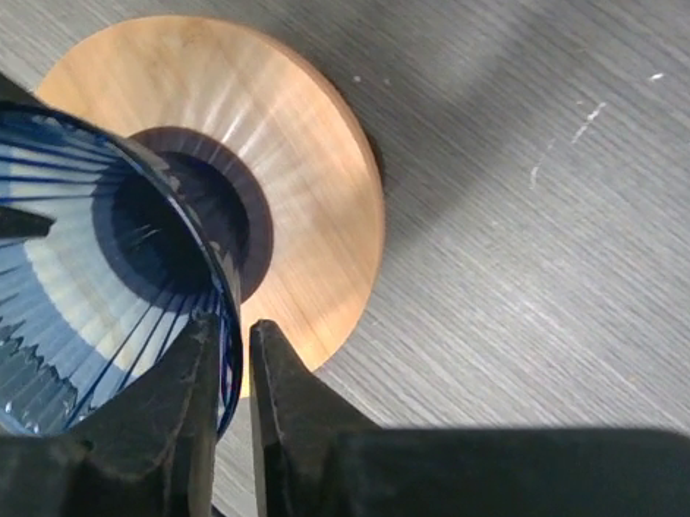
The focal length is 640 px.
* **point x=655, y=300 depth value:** 25.9 cm.
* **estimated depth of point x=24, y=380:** 16.2 cm.
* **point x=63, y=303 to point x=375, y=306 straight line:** 14.6 cm.
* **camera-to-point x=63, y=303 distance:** 17.3 cm.
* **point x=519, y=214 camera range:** 25.9 cm.
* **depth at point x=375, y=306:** 28.5 cm.
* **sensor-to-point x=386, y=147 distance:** 26.2 cm.
